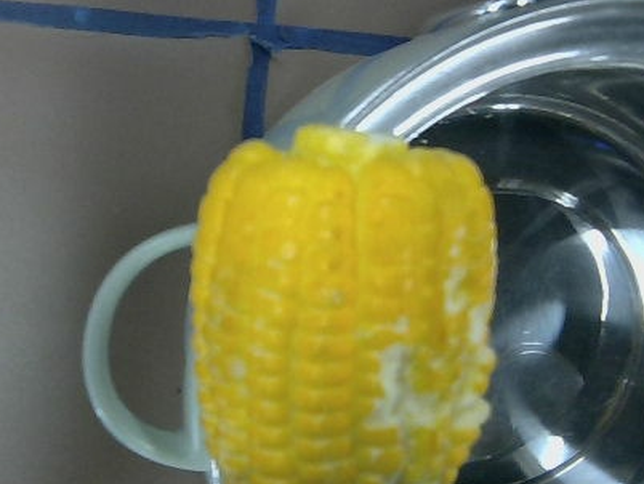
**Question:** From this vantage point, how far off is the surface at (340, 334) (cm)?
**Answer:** It's roughly 11.9 centimetres from the lens.

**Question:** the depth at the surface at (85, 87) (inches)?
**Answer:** The camera is 12.4 inches from the surface at (85, 87).

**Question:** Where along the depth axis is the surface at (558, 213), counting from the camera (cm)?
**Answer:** Depth: 33.2 centimetres.

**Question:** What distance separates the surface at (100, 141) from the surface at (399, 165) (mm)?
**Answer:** About 224 millimetres apart.

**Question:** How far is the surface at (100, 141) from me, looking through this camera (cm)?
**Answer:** Roughly 31.8 centimetres from the viewpoint.

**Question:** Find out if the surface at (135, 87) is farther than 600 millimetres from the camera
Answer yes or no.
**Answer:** No

